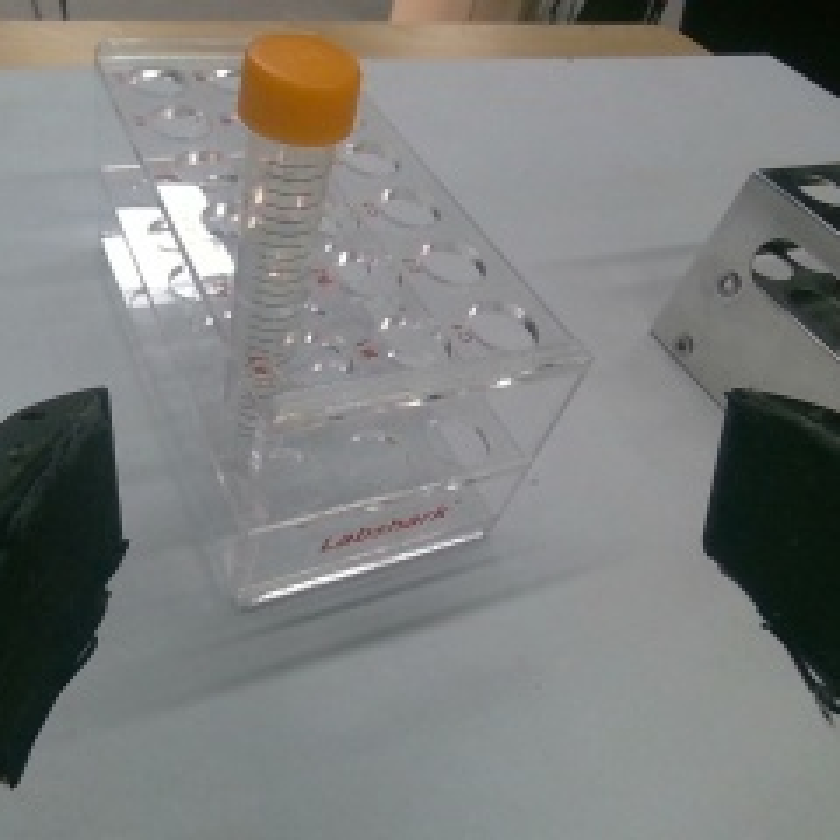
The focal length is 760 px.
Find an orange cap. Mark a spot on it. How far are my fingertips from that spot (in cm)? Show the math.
Where the fingertips would meet: pixel (405, 463), depth ≈ 11.2 cm
Orange cap: pixel (302, 75), depth ≈ 12.6 cm
Forward = object depth - fingertip depth = 12.6 - 11.2 = 1.4 cm
Right of the fingertips ≈ -1.6 cm
Down from the fingertips ≈ -6.4 cm
Straight-line distance = √(forward² + right² + down²) = √(1.4² + (-1.6)² + (-6.4)²) = 6.7 cm
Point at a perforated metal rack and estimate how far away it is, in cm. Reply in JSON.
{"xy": [827, 236], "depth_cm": 23.3}
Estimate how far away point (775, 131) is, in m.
0.469
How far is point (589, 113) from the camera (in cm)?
43.4
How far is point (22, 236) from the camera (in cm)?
27.3
